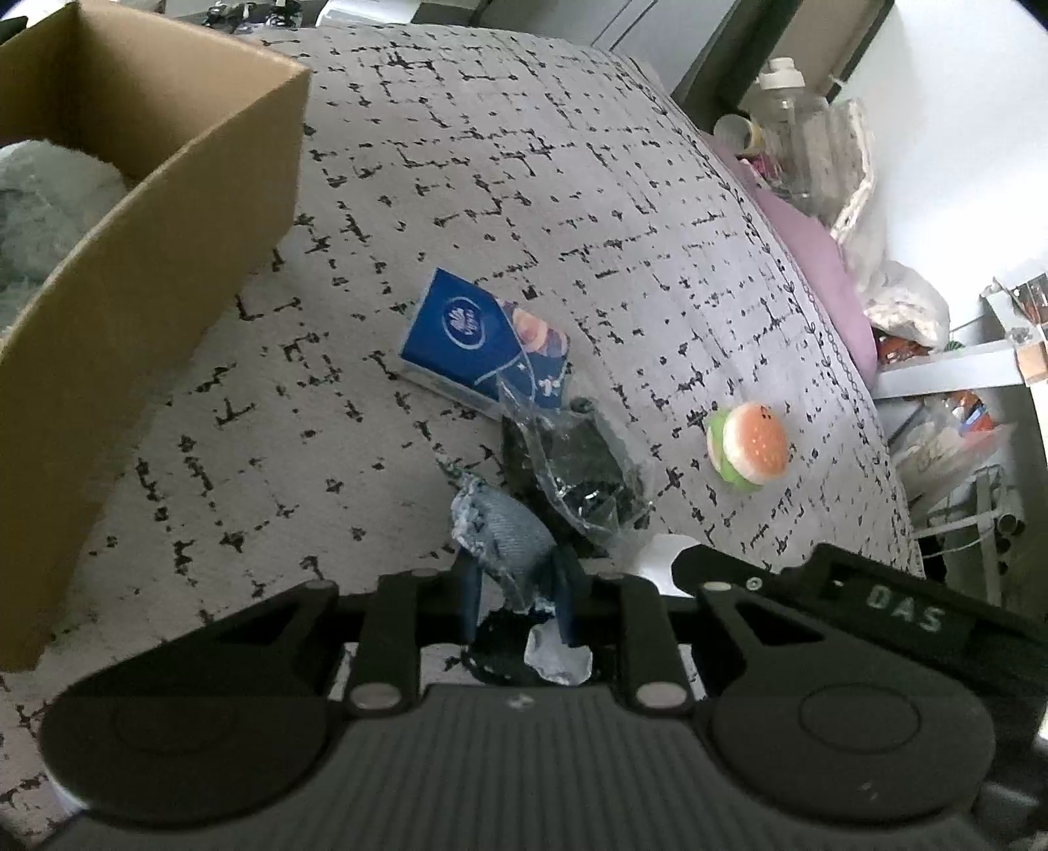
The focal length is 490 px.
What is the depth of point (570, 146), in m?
0.29
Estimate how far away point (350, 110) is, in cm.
22.0
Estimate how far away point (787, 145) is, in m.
0.52
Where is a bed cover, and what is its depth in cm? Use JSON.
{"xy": [529, 167], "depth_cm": 27.1}
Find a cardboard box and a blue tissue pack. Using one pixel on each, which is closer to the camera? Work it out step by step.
Cardboard box: at (198, 113), depth ≈ 12.0 cm
Blue tissue pack: at (467, 335), depth ≈ 18.9 cm
Depths: 12.0 < 18.9
Answer: cardboard box
